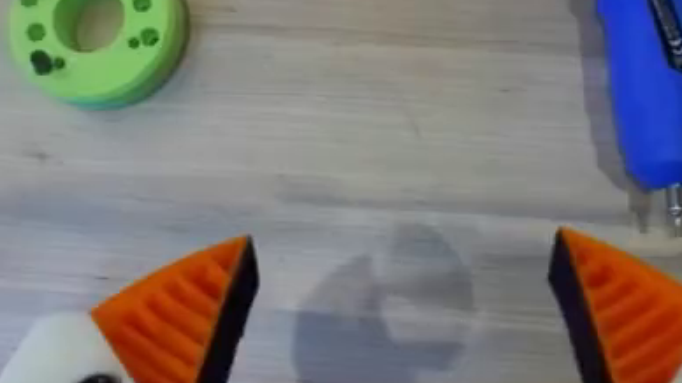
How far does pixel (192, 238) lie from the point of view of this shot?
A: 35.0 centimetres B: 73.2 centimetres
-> A
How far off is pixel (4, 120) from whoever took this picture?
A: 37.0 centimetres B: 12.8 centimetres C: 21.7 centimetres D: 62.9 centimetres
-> A
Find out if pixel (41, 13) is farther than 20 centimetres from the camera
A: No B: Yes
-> B
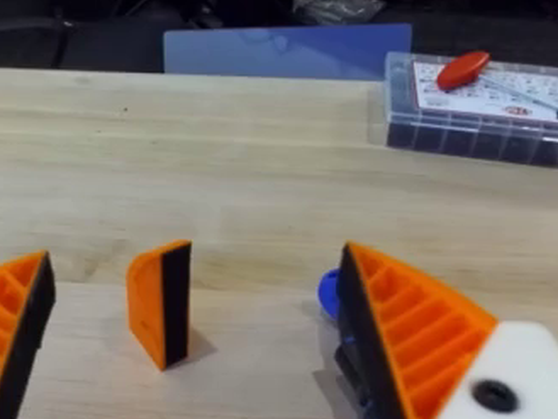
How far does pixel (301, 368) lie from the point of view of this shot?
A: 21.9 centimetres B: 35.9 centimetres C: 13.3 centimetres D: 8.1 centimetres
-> B
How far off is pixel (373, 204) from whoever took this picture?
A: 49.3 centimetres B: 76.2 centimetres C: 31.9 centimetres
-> A
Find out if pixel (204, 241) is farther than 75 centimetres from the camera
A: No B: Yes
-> A
